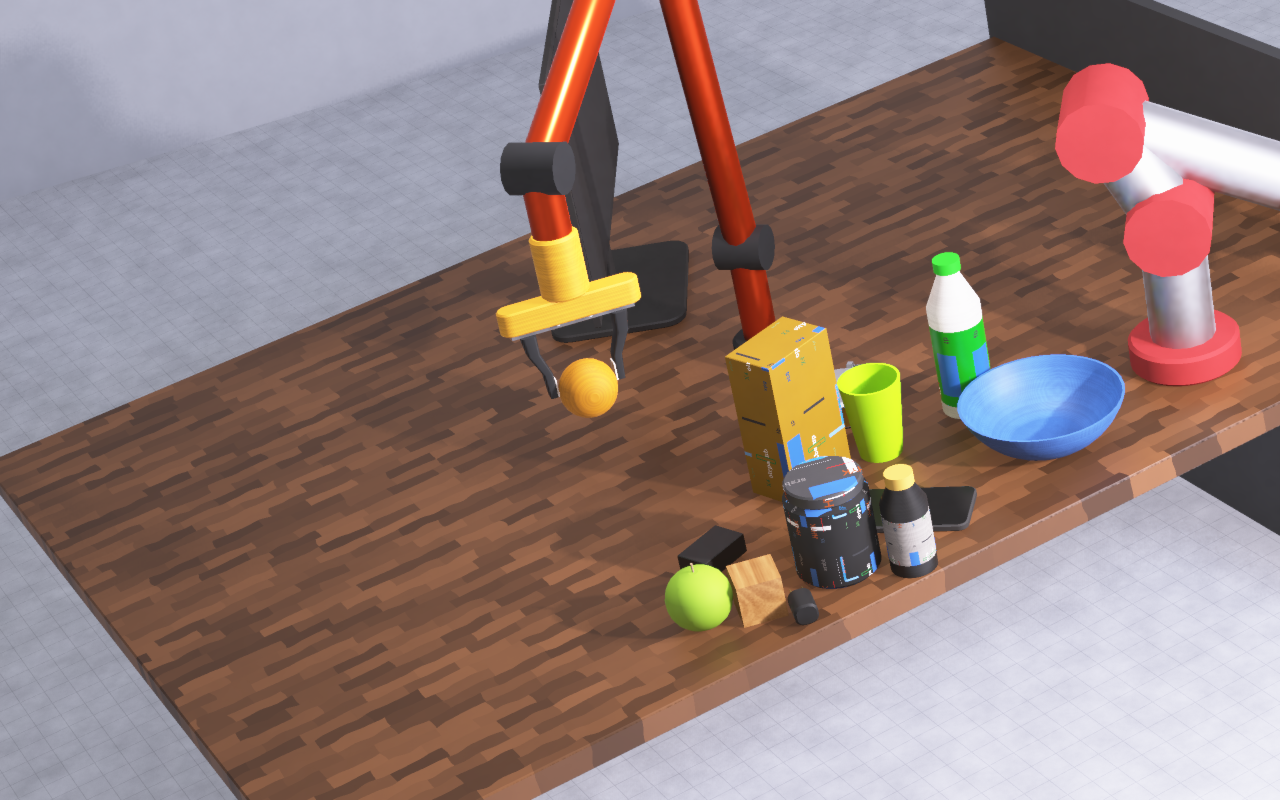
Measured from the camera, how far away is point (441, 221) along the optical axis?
5.34m

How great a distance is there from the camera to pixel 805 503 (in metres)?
2.89

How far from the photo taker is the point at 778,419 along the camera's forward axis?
9.942ft

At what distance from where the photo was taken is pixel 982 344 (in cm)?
314.1

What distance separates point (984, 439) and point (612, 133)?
880mm

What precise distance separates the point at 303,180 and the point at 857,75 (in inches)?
43.67

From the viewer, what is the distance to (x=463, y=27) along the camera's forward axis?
594.4cm

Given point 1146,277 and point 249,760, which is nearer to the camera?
point 249,760

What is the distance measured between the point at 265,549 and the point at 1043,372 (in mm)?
897

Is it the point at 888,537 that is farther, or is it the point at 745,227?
the point at 745,227

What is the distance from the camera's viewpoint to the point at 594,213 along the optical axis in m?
3.42

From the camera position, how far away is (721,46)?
5.80 meters

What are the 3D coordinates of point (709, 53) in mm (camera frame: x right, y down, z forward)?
(77, -383, 3148)

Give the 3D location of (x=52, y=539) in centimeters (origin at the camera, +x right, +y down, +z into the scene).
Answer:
(-69.0, 16.4, 334.5)

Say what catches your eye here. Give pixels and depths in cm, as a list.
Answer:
- box [714,549]: 300.0 cm
- bowl [1042,405]: 314.6 cm

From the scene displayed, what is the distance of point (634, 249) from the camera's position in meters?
3.68

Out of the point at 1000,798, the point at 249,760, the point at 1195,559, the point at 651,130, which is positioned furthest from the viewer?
the point at 651,130

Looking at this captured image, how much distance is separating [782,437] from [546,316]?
326 millimetres
